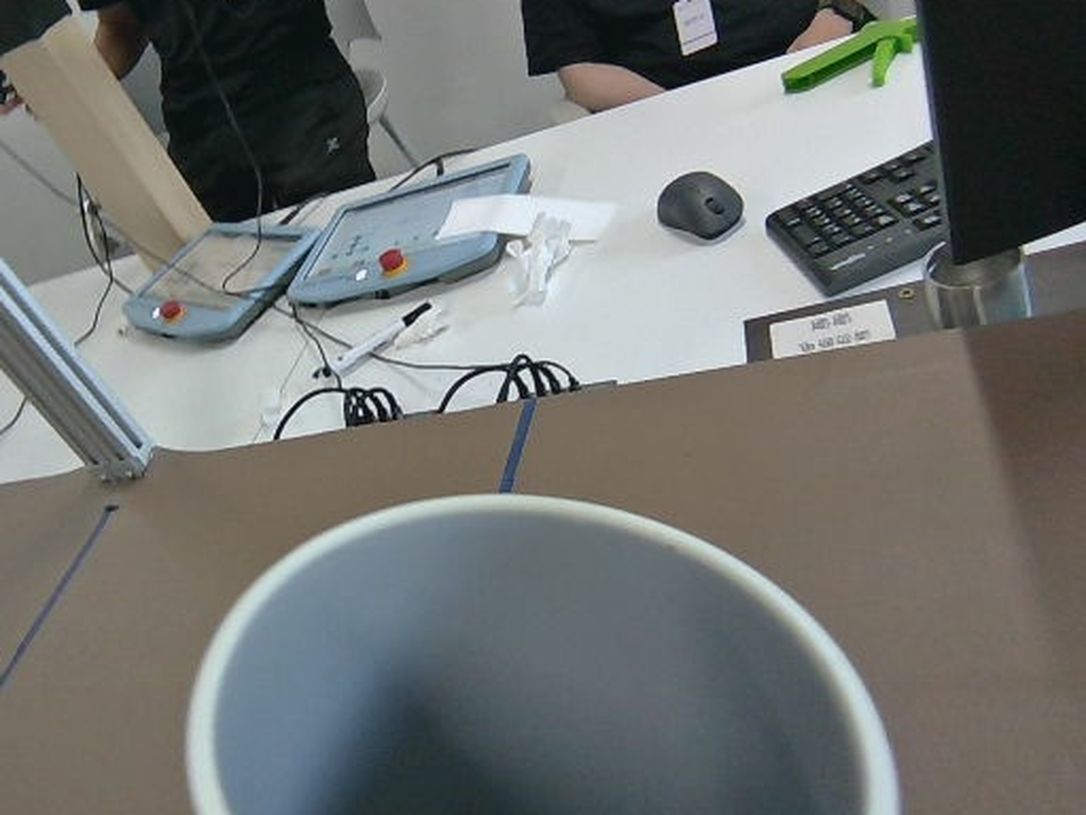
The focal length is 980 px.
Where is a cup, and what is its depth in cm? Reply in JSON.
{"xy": [514, 699], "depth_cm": 16.6}
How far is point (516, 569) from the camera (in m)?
0.157
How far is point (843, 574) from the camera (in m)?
0.506
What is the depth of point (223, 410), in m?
1.146
